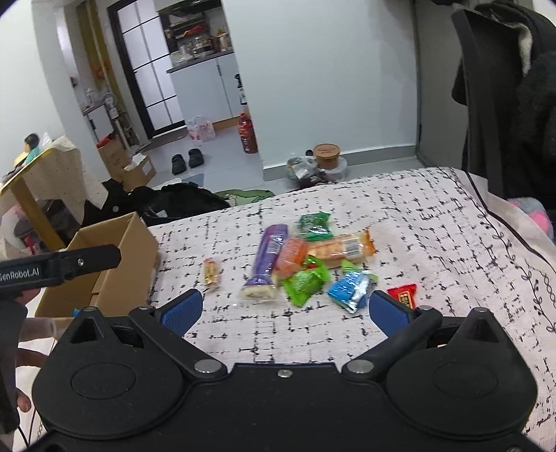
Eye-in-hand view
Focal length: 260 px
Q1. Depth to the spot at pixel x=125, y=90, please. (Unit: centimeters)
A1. 237.8 centimeters

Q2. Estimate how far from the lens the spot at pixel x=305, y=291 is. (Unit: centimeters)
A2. 30.3 centimeters

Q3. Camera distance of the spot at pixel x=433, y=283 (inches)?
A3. 10.1 inches

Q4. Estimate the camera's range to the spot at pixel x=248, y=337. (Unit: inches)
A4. 11.1 inches

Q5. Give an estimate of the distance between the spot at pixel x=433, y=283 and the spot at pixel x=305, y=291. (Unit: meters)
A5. 0.152 meters

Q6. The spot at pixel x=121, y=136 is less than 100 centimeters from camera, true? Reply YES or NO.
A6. NO

